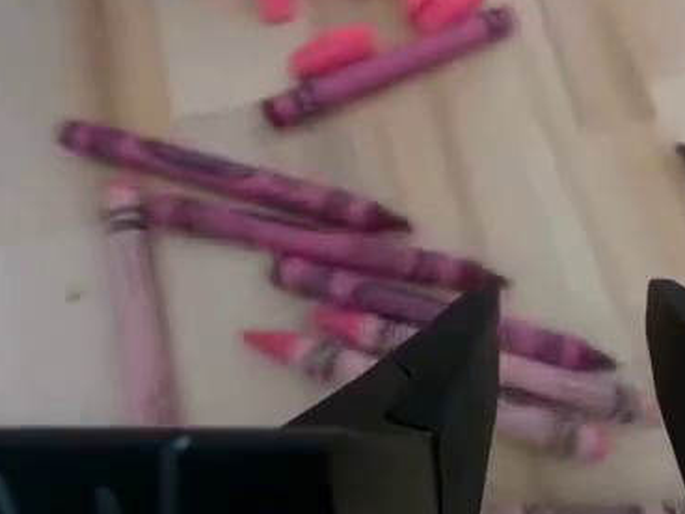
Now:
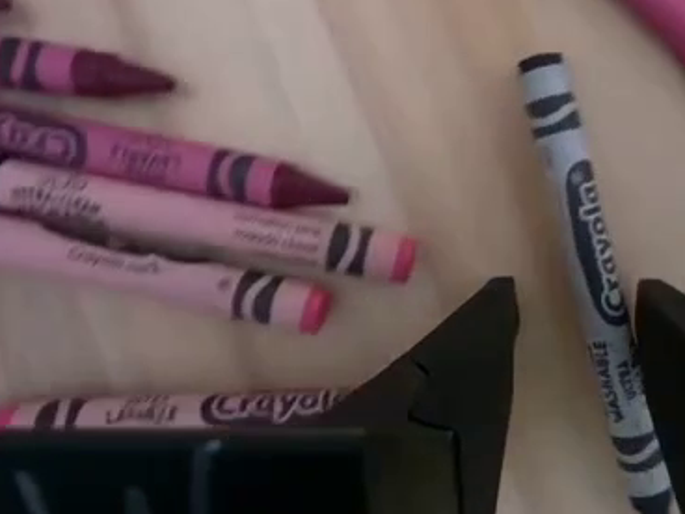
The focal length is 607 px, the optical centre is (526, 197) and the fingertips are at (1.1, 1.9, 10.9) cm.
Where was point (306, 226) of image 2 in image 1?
[598, 386]
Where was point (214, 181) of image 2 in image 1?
[540, 350]
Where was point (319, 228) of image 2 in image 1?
[606, 388]
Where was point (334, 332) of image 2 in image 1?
[610, 461]
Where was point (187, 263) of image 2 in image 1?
[523, 406]
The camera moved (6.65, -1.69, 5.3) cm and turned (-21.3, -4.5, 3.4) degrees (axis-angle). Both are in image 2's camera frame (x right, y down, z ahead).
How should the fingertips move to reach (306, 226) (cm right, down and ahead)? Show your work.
Same point in image 1: (598, 386)
Lens distortion: small
With the camera's turn undone = (598, 386) rotated by (21.3, 4.5, -3.4) degrees = (648, 150)
Parallax in x = 648 - 306 = 342 px
Pixels from centre = 648 - 526 = 122 px
Depth = (focal length * move right - pixels from centre * move ahead) / parallax = (607 * 6.65 - 122 * 5.3) / 342 = (4036.55 - 646.6) / 342 = 3389.95 / 342 = 9.9 cm
Right of the camera = (x - centre x) * depth / focal length = (306 - 526) * 9.9 / 607 = -3.6 cm
Down from the camera = (y - centre y) * depth / focal length = (226 - 197) * 9.9 / 607 = 0.5 cm
Offset = (right, down, depth) - fingertips = (-3.6, 0.5, 9.9) - (1.1, 1.9, 10.9) = (-4.7, -1.4, -1.0) cm
Would the fingertips close on that exact spot? maybe
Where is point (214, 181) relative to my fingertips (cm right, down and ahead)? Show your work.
Same point in image 1: (540, 350)
Lens distortion: small
With the camera's turn undone = (540, 350) rotated by (21.3, 4.5, -3.4) degrees = (590, 119)
Parallax in x = 590 - 214 = 376 px
Pixels from centre = 590 - 526 = 64 px
Depth = (focal length * move right - pixels from centre * move ahead) / parallax = (607 * 6.65 - 64 * 5.3) / 376 = (4036.55 - 339.2) / 376 = 3697.35 / 376 = 9.8 cm
Right of the camera = (x - centre x) * depth / focal length = (214 - 526) * 9.8 / 607 = -5.0 cm
Down from the camera = (y - centre y) * depth / focal length = (181 - 197) * 9.8 / 607 = -0.3 cm
Offset = (right, down, depth) - fingertips = (-5.0, -0.3, 9.8) - (1.1, 1.9, 10.9) = (-6.1, -2.2, -1.1) cm
Would the fingertips close on that exact spot? no
